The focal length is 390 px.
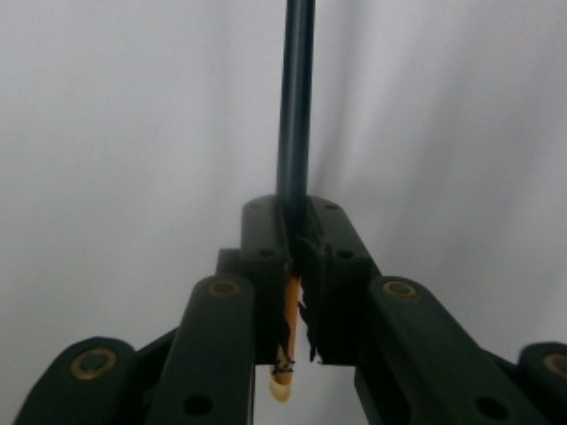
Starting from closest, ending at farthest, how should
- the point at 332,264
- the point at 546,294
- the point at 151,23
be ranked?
the point at 332,264 → the point at 151,23 → the point at 546,294

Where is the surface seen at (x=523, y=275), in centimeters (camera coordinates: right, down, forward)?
(9.0, 2.4, 15.2)

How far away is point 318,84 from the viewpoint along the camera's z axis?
5.40 inches

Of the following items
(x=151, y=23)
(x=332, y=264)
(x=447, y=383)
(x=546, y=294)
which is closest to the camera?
(x=447, y=383)

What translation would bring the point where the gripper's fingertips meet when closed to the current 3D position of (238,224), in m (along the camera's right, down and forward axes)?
(-0.016, -0.004, 0.033)

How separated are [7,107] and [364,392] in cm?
15.3

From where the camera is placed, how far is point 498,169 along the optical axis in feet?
0.474

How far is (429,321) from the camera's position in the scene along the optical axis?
6.4 cm

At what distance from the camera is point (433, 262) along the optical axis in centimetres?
15.0

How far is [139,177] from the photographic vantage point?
0.141 m

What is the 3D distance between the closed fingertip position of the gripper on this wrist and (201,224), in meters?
0.045

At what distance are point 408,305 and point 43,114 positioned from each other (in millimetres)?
141

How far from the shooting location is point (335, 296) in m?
0.076

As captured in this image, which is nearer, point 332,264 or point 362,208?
point 332,264

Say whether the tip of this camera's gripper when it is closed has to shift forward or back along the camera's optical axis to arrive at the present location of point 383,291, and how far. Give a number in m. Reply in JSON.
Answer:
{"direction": "back", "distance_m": 0.040}

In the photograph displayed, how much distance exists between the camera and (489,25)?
0.445ft

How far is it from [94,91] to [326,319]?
0.386 ft

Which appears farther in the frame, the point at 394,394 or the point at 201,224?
the point at 201,224

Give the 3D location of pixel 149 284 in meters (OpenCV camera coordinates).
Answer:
(-0.053, 0.029, 0.149)

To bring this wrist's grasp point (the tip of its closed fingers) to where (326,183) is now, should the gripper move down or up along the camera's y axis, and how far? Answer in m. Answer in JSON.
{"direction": "up", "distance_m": 0.019}

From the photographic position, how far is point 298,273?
0.094m

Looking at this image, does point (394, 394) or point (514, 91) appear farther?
point (514, 91)

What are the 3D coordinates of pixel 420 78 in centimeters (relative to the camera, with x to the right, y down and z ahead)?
(4.7, -4.7, 13.8)

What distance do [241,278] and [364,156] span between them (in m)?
0.084

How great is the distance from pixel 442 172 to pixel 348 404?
0.100 meters

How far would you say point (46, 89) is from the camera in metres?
0.135

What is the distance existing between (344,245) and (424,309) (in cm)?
2.0
